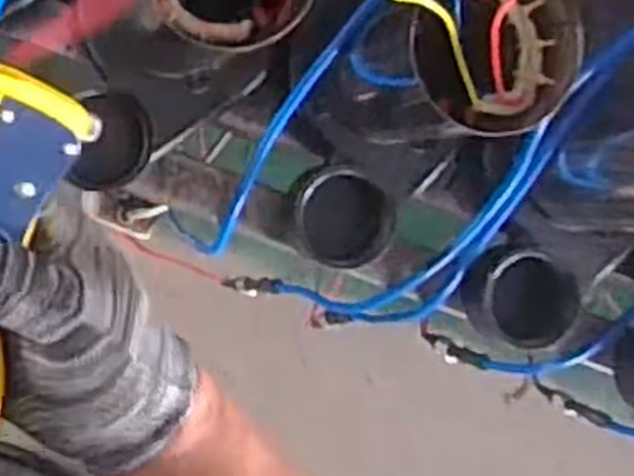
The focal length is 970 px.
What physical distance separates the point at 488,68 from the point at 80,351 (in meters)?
0.302

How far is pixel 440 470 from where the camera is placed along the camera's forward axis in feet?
5.269

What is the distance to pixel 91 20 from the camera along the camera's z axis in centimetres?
58.8

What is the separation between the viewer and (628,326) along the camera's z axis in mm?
744

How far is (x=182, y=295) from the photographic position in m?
1.506

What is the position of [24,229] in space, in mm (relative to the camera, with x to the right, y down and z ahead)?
(-102, -3, 324)

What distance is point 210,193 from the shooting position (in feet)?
2.170

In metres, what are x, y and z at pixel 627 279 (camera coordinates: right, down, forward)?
(0.209, 0.026, 0.742)

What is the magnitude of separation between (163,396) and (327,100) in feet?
1.059

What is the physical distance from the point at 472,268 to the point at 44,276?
41.3 cm

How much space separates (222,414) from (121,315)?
0.072 m

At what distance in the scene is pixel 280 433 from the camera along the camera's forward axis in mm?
1557

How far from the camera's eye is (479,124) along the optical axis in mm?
565

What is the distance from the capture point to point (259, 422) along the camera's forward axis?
5.106 feet

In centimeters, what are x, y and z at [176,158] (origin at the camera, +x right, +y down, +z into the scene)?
(-9.7, -5.4, 65.2)

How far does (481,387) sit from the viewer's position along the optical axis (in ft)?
5.178
